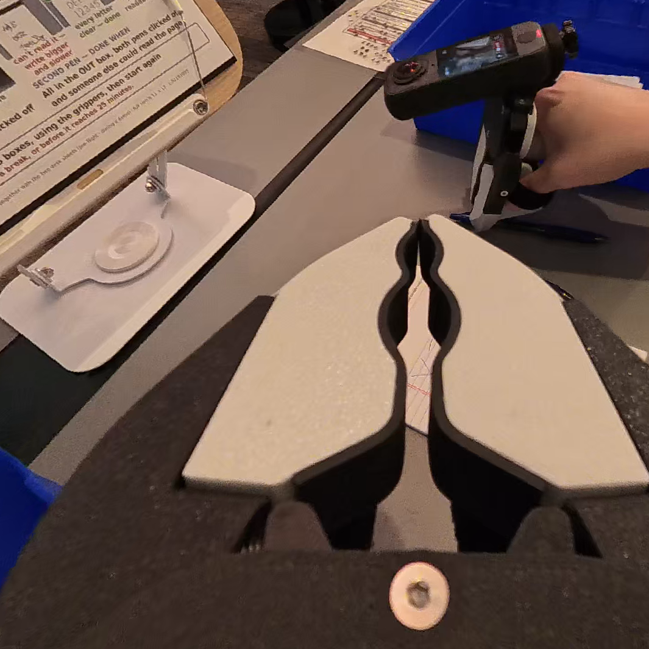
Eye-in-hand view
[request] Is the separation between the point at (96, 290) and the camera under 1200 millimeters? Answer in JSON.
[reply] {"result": true}
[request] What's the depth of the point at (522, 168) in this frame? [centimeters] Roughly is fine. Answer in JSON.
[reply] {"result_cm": 34}
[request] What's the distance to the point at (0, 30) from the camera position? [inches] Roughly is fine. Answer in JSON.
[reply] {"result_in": 13}
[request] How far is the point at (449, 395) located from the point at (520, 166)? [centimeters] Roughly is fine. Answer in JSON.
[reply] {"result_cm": 30}
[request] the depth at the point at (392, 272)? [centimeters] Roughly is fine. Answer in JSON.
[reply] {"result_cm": 10}
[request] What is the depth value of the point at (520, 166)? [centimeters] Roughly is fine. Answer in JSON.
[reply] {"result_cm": 32}
